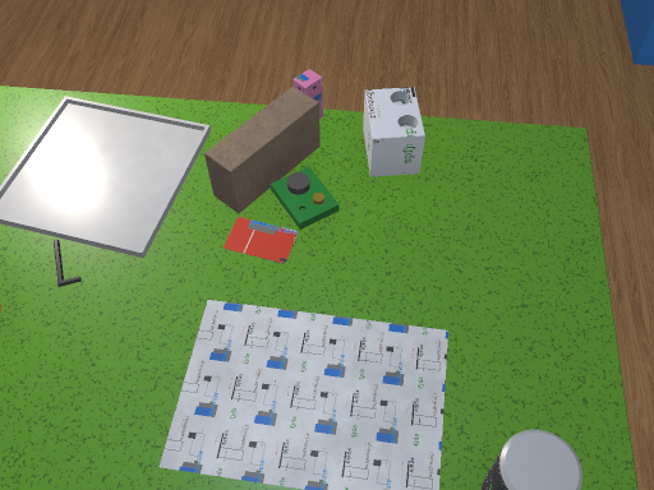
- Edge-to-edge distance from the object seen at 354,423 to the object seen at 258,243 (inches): 2.6
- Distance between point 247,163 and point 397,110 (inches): 8.7
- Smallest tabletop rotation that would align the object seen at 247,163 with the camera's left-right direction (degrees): 48
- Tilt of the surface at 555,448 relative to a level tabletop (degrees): 0
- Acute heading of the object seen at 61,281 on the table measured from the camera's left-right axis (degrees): 72
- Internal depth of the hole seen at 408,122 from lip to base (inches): 0.8
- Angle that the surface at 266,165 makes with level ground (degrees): 90
